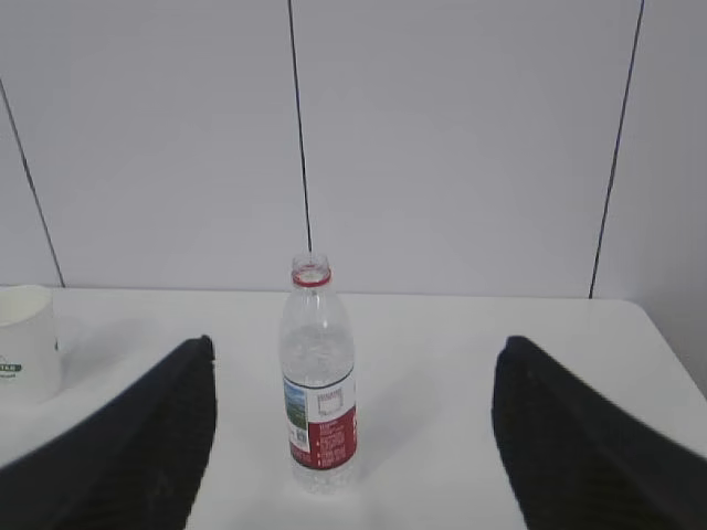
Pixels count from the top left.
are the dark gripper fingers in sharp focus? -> no, they look blurry compared with the rest of the scene.
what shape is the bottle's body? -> roughly cylindrical, narrowing at the top
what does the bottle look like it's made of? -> it seems to be made of clear plastic.
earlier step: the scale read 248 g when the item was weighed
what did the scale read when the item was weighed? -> 248 g
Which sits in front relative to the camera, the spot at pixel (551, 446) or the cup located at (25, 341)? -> spot at pixel (551, 446)
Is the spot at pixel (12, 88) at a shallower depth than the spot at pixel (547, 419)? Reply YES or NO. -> NO
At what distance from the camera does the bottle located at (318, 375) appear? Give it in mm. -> 439
